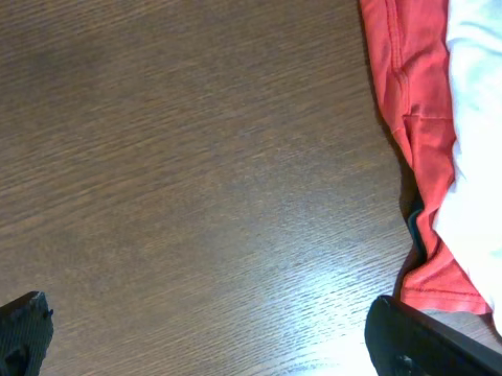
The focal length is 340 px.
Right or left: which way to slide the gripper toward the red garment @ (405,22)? right
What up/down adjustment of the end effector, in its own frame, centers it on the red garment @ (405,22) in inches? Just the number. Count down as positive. -3.1
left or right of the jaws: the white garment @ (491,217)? right
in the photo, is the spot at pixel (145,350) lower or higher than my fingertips lower
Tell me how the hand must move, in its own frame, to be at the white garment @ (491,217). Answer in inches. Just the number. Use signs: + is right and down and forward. (7.6, 1.8, 5.2)
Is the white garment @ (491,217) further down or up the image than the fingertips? up
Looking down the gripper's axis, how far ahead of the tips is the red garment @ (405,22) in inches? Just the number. 7.0
